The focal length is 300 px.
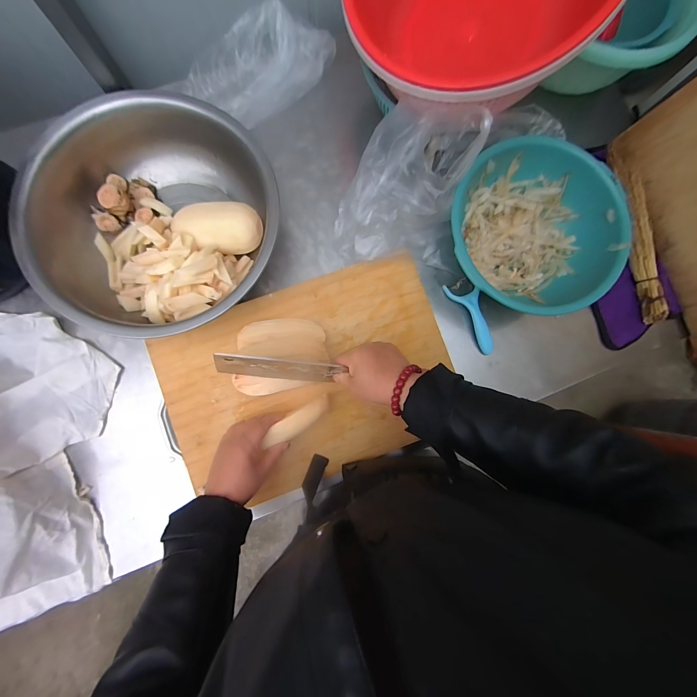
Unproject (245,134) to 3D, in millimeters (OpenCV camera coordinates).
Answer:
(-155, -323, 456)

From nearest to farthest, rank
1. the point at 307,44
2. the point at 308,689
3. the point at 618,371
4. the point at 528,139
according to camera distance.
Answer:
the point at 308,689
the point at 528,139
the point at 307,44
the point at 618,371

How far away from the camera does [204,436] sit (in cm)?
49.7

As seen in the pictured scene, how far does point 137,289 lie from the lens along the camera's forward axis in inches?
19.89

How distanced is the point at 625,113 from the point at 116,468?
47.36 inches

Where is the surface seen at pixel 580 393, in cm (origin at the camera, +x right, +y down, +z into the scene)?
(98.4, 19.0, 128.2)

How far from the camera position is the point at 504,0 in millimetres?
483

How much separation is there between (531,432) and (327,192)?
0.50 metres

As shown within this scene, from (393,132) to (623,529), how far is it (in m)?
0.50

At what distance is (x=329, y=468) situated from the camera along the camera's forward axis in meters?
0.50

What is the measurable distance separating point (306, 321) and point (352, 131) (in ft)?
1.23

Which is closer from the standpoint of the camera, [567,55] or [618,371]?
[567,55]

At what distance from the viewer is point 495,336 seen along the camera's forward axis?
1.829 ft

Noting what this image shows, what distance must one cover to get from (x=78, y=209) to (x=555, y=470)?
2.394 feet

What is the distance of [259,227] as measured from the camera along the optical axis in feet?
1.63

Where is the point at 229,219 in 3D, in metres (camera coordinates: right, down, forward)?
(-0.191, -0.207, 0.488)

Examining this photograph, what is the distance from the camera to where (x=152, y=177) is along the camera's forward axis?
1.769 ft

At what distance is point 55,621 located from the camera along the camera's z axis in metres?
1.17

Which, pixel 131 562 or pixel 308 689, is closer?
pixel 308 689

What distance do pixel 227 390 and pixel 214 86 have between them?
1.859 feet

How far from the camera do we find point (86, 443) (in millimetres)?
504

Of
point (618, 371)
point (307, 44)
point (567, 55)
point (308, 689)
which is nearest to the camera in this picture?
point (308, 689)

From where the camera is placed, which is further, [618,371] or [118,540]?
[618,371]
